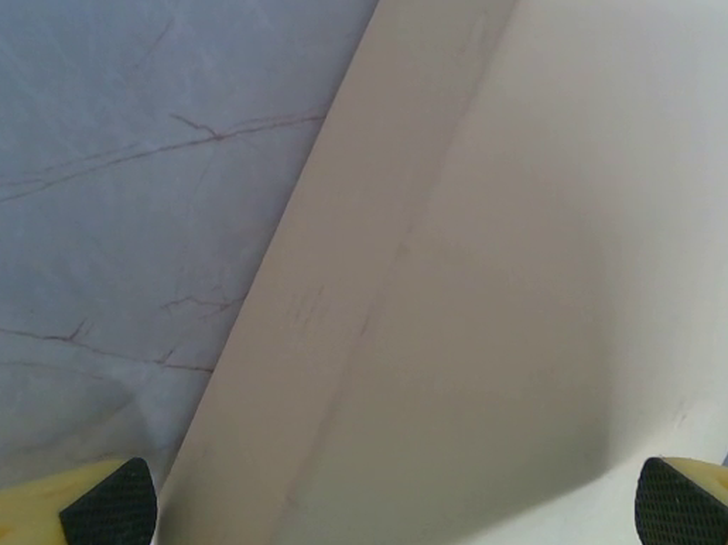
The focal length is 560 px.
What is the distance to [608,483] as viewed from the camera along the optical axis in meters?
0.105

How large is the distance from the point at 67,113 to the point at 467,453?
7.7cm

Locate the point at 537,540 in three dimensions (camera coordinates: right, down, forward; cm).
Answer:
(3.2, 4.9, 9.9)

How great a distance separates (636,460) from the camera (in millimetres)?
108

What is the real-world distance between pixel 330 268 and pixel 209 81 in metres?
0.035

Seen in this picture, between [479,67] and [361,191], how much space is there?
0.024 metres

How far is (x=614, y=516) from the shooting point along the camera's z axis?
108mm

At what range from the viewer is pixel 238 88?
0.090 meters

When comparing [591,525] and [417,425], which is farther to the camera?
[591,525]

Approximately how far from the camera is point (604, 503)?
0.347 ft

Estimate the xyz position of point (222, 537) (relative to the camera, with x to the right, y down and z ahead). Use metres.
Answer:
(-0.021, 0.039, 0.082)

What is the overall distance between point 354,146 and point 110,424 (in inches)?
2.46

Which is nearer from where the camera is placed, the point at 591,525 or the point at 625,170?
the point at 625,170

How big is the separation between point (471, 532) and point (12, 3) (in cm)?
10.2

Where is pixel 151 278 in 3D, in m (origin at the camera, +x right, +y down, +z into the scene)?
(-0.035, 0.001, 0.092)

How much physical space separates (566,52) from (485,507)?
0.071m

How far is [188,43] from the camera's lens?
85 millimetres

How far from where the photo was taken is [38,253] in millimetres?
84

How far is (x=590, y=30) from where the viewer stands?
0.075 meters

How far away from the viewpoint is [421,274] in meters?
0.074
